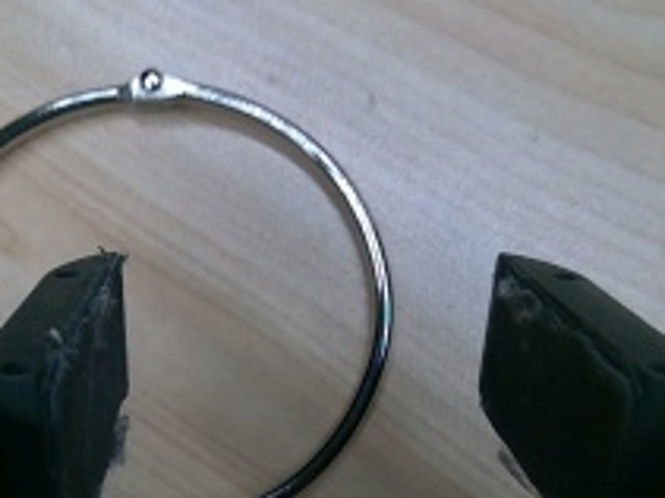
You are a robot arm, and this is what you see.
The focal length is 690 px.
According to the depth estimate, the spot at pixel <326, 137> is 140 millimeters from the camera.
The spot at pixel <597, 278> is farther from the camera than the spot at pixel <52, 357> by 74 millimeters.
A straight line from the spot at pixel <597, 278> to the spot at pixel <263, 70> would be 78 millimeters long.
